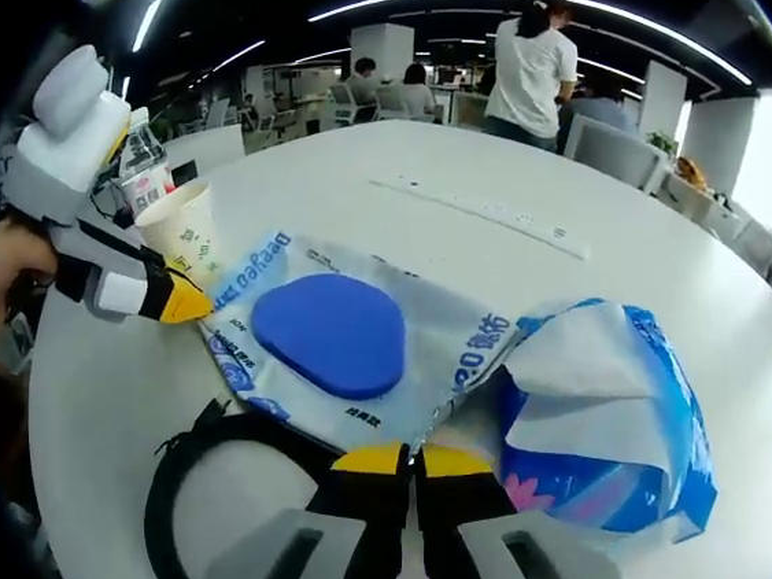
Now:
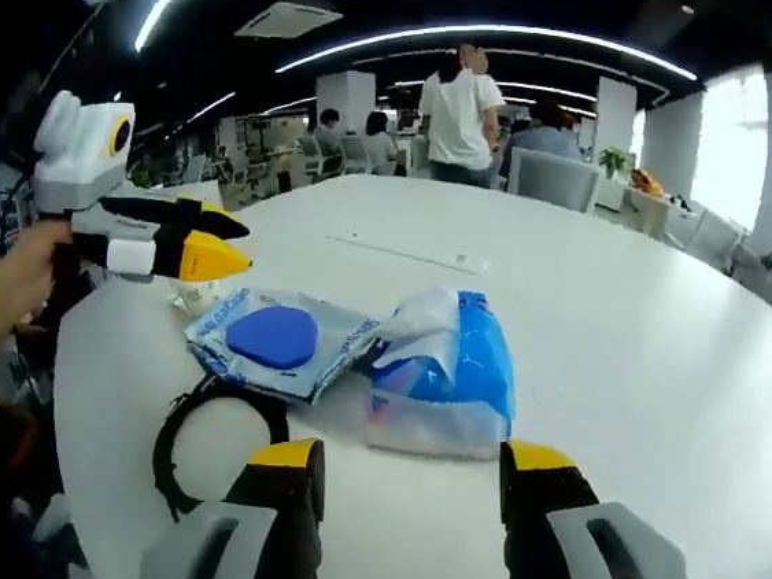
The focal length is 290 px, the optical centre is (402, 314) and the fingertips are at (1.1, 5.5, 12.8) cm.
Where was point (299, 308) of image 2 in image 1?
[369, 281]
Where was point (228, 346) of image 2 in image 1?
[255, 336]
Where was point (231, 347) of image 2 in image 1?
[259, 340]
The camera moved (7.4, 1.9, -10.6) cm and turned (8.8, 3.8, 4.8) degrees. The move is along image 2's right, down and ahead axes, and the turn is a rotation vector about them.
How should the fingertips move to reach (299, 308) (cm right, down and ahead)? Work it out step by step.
Same point in image 1: (369, 281)
Lens distortion: too large to triangulate
Depth ≈ 29.9 cm
Right of the camera ≈ -11.1 cm
Down from the camera ≈ -0.7 cm
Offset = (right, down, depth) - fingertips = (-11.1, -0.7, 29.9) - (1.1, 5.5, 12.8) = (-12.2, -6.2, 17.1) cm
Between the fingers? no
